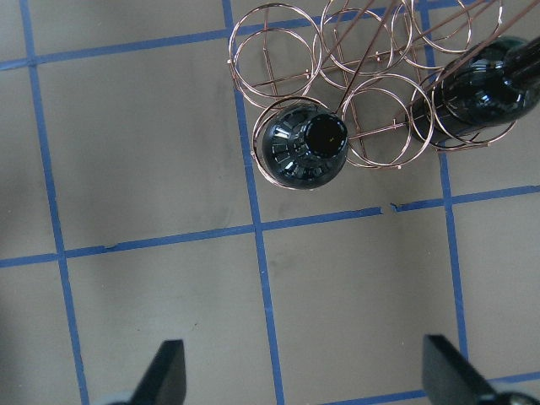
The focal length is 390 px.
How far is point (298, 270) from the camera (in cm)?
48.8
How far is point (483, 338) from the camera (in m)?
0.495
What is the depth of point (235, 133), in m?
0.479
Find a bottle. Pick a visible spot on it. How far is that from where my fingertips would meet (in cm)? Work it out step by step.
Where the fingertips would meet: at (301, 347), depth ≈ 16.0 cm
Bottle: at (305, 148), depth ≈ 23.2 cm
Forward = object depth - fingertip depth = 23.2 - 16.0 = 7.2 cm
Right of the fingertips ≈ 0.7 cm
Down from the fingertips ≈ -9.1 cm
Straight-line distance = √(forward² + right² + down²) = √(7.2² + 0.7² + (-9.1)²) = 11.6 cm
